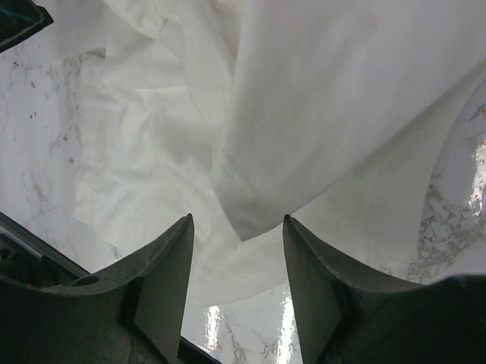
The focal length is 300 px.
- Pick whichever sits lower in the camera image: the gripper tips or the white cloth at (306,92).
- The gripper tips are lower in the camera image.
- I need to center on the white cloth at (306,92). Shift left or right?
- From what I can see, right.
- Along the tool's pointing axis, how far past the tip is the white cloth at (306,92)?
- 6.0 centimetres in the pointing direction.
